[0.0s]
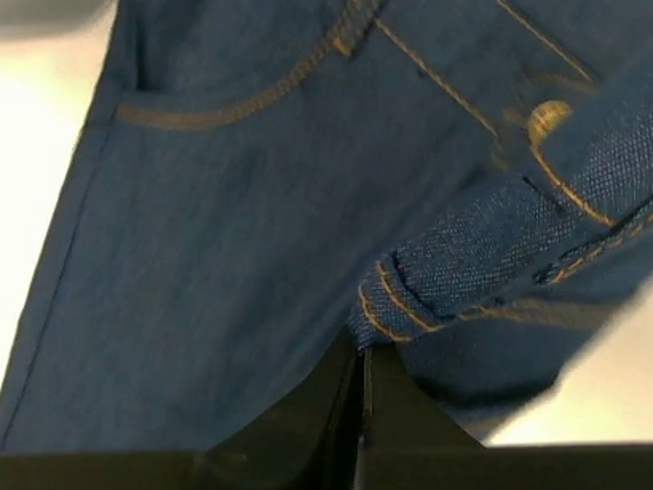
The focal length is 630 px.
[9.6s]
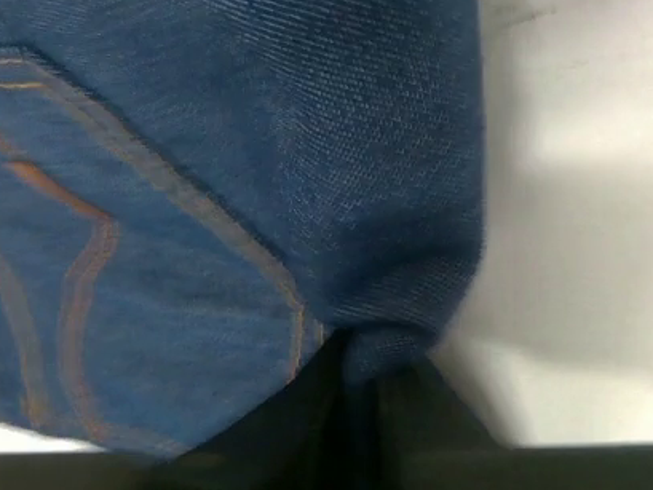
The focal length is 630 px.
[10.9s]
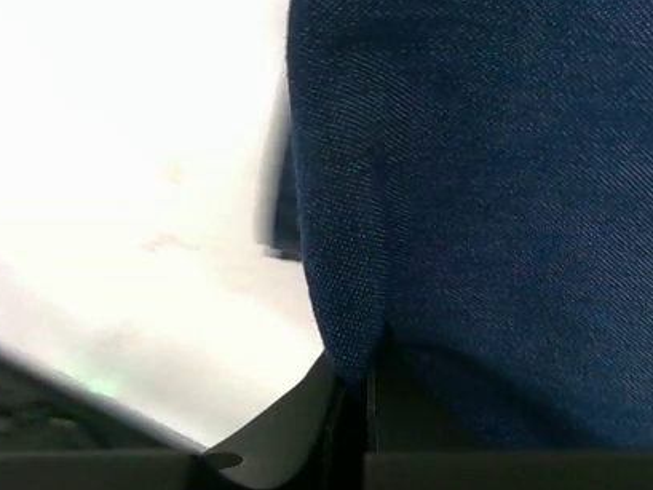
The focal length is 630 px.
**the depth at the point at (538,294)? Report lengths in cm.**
Around 14.3 centimeters.

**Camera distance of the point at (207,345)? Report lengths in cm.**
Around 34.4 centimeters.

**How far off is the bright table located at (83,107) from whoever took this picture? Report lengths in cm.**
Around 31.3 centimeters.

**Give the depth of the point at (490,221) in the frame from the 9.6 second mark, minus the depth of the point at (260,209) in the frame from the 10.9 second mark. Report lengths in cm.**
-16.5 centimeters.

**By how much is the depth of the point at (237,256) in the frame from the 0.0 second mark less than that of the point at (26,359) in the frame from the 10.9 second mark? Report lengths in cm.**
8.2 centimeters.

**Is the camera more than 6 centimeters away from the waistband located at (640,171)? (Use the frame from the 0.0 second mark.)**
Yes.

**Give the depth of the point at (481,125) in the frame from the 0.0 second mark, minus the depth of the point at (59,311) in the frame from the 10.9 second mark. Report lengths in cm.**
-12.9 centimeters.

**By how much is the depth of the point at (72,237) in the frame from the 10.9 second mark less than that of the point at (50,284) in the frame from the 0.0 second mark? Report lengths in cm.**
5.6 centimeters.

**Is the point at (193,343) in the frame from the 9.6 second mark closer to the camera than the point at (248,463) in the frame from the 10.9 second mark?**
No.

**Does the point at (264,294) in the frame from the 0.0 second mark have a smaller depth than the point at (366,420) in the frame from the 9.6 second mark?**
No.

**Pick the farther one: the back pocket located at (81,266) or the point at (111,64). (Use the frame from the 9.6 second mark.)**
The back pocket located at (81,266).

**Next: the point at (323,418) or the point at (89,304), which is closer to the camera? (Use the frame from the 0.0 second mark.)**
The point at (323,418).

